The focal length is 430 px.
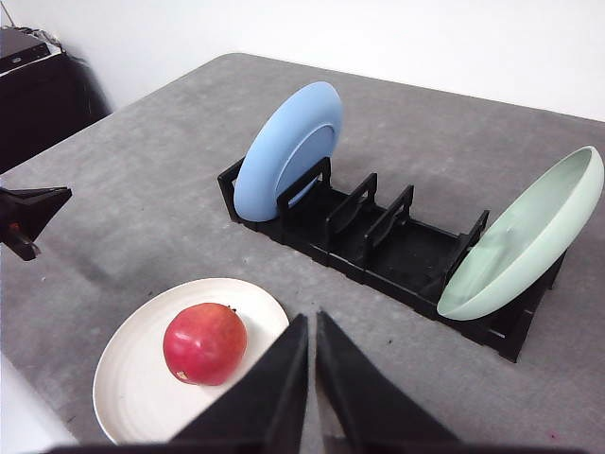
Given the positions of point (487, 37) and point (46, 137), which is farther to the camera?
point (46, 137)

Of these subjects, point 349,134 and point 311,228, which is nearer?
point 311,228

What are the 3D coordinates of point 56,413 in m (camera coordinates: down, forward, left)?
(0.190, 0.434, 0.258)

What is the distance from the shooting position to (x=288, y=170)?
1.660ft

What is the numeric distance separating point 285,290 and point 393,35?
0.568m

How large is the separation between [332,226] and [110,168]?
47.1cm

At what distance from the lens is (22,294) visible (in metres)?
0.561

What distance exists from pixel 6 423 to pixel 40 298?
0.546 feet

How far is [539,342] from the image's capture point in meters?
0.429

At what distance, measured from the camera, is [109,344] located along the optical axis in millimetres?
460

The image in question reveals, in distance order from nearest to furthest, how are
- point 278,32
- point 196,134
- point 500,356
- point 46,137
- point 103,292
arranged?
point 500,356 → point 103,292 → point 196,134 → point 278,32 → point 46,137

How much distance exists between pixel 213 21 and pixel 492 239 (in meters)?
0.913

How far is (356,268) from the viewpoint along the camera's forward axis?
0.500 m

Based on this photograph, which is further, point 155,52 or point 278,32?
point 155,52

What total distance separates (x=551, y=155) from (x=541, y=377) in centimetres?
37.2

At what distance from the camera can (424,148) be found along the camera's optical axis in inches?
27.32

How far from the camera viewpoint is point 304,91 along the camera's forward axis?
47.7 centimetres

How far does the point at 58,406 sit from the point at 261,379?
0.459 metres

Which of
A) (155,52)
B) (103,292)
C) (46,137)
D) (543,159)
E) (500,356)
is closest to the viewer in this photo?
(500,356)

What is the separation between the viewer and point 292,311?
0.493 meters

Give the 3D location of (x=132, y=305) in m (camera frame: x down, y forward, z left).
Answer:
(0.098, 0.527, 0.218)

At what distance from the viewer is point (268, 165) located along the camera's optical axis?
18.53 inches

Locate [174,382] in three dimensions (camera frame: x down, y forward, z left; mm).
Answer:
(161, 440, 140)
